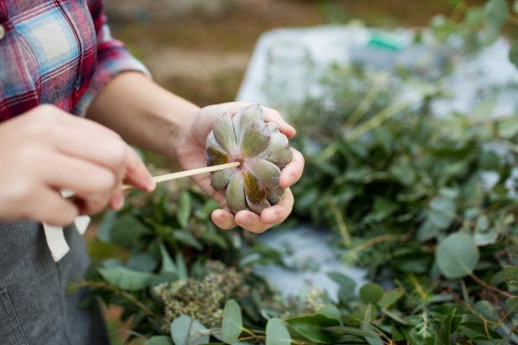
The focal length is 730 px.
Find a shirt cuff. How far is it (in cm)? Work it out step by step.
Pixel: (108, 72)
Edges: (72, 112), (128, 52)
Size in the image = √((128 - 72)² + (112 - 52)²) = 82 px
True size ≈ 8.1 cm
Depth = focal length × true size / size in the image = 730 × 8.1 / 82 = 72.1 cm
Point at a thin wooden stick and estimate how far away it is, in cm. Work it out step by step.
Pixel: (188, 173)
Edges: (123, 186), (240, 163)
Size in the image = √((240 - 123)² + (186 - 163)²) = 119 px
True size ≈ 9.0 cm
Depth = focal length × true size / size in the image = 730 × 9.0 / 119 = 55.2 cm
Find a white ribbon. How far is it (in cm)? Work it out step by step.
Pixel: (60, 235)
Edges: (52, 257), (72, 193)
Size in the image = √((72 - 52)² + (257 - 193)²) = 67 px
True size ≈ 5.5 cm
Depth = focal length × true size / size in the image = 730 × 5.5 / 67 = 59.9 cm
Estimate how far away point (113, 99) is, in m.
0.732
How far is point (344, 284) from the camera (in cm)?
73.0
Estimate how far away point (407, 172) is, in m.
0.849
